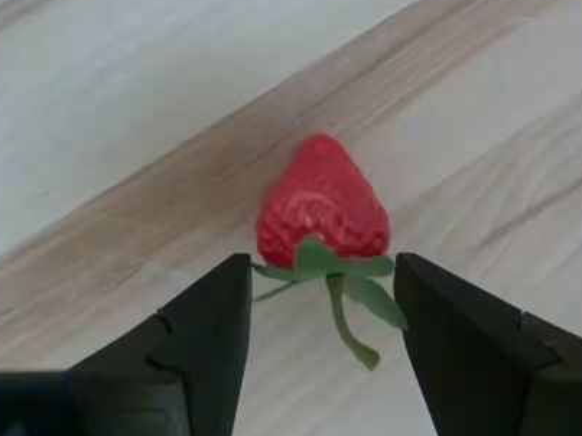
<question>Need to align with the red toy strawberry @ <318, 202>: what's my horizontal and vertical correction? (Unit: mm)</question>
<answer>Just 3 millimeters left and 19 millimeters up.</answer>
